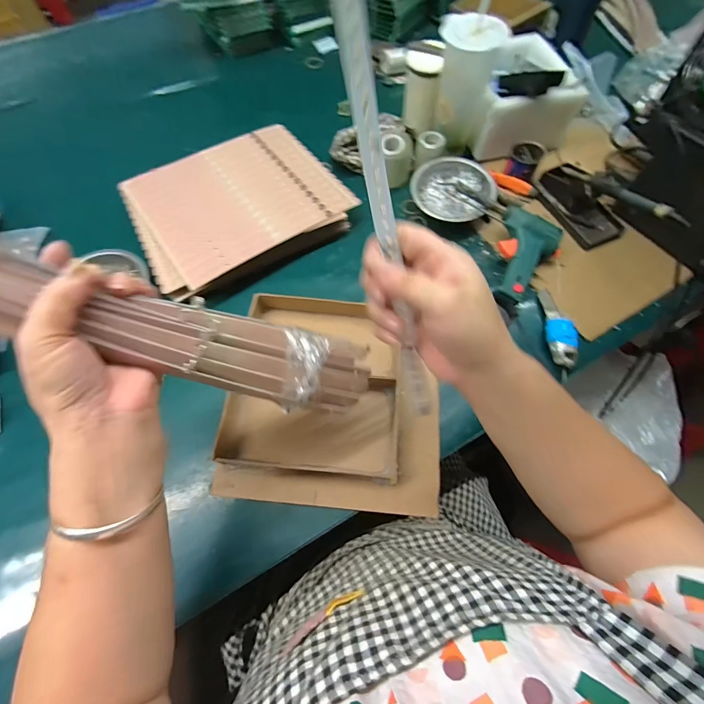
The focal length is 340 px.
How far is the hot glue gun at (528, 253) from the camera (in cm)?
48.5
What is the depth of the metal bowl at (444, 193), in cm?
54.7
